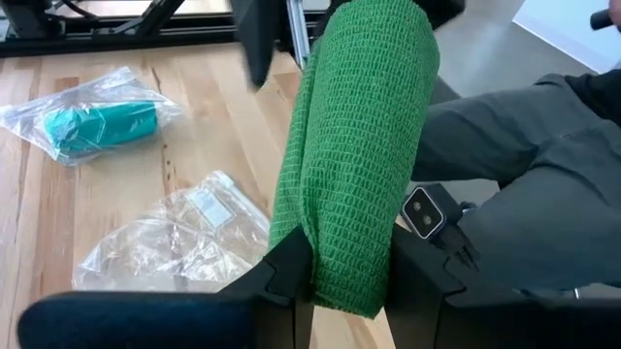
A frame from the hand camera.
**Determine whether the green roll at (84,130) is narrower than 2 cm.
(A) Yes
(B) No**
B

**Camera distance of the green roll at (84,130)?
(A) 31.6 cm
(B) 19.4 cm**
A

